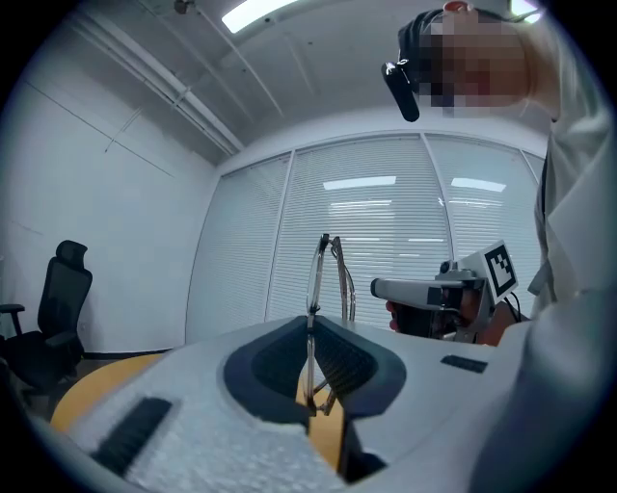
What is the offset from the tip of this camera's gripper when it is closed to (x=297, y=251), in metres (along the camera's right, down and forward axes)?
(-0.084, -0.008, 0.837)

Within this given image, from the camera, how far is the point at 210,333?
3.427 ft

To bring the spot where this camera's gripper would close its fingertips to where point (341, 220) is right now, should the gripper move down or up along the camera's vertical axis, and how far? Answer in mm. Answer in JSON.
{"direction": "up", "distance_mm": 212}

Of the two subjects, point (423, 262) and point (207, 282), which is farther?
point (207, 282)

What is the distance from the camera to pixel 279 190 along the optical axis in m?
1.17

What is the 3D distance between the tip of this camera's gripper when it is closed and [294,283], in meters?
0.81

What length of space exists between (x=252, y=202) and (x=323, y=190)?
2.205 ft

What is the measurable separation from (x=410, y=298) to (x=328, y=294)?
713mm

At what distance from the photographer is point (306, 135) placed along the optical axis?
1259 millimetres

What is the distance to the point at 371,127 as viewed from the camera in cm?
100.4

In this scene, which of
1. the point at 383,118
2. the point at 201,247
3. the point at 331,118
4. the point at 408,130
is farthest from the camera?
the point at 201,247

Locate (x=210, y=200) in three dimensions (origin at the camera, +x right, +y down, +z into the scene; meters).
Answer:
(-1.237, -0.559, 1.586)

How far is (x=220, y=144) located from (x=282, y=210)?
1.52 m

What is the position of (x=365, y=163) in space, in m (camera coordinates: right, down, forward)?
(0.420, -0.606, 0.950)

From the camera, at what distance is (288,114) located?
1.56 m

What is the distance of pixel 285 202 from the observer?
1099 millimetres

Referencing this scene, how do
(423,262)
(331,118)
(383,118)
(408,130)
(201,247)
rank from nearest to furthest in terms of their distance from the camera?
(423,262) < (408,130) < (383,118) < (331,118) < (201,247)

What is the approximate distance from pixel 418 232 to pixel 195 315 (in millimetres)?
2021

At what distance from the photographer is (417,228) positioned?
712 mm

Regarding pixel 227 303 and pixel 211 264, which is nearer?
pixel 227 303

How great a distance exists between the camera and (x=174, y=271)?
1.26 meters

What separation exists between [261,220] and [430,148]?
4.690 ft

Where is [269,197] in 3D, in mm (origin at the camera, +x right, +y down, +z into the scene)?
(-337, -404, 1184)

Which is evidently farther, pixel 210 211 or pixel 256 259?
pixel 210 211

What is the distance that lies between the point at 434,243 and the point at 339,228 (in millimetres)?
559

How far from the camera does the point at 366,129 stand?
101.3 centimetres

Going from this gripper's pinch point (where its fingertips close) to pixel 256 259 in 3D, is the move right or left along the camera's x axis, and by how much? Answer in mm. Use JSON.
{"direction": "left", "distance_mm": 398}
